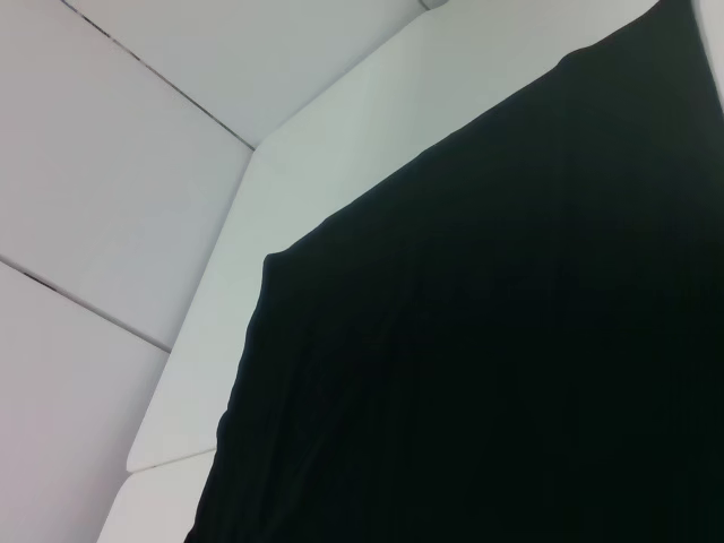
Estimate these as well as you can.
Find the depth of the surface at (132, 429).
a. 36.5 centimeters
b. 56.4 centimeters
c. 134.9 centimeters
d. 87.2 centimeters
d. 87.2 centimeters
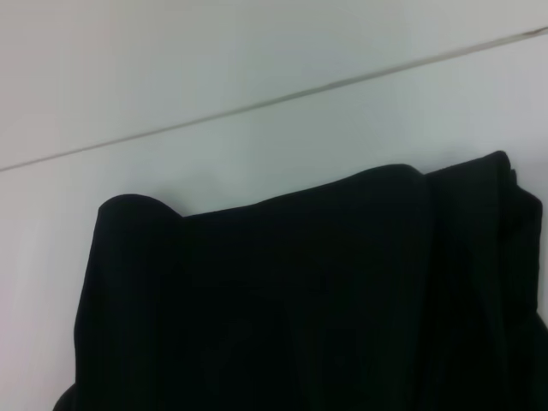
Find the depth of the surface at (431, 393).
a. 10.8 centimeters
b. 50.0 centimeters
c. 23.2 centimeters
c. 23.2 centimeters
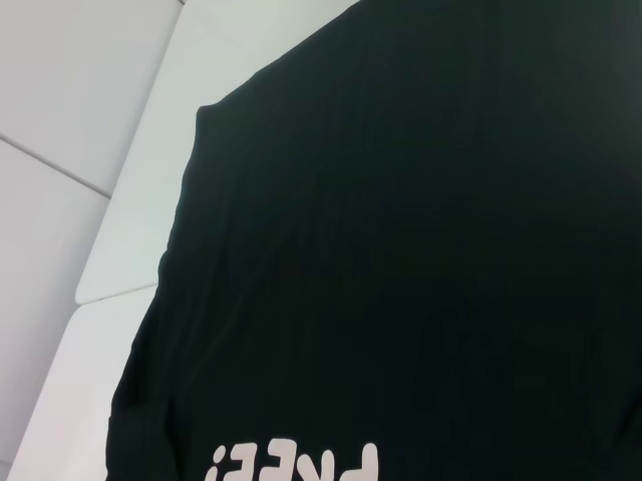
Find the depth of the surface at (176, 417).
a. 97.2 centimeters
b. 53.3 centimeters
b. 53.3 centimeters
